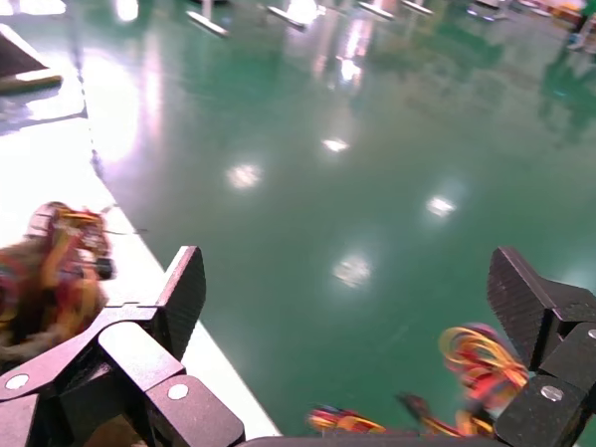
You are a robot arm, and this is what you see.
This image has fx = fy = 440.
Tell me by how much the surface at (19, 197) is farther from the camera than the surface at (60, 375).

approximately 30.4 inches

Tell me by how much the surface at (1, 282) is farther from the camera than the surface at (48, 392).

approximately 12.7 inches

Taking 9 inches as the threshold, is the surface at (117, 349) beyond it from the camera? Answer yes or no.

no

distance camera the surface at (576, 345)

approximately 3.4 inches

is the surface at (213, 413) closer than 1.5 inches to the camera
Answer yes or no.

no

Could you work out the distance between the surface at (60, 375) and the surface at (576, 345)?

approximately 4.2 inches

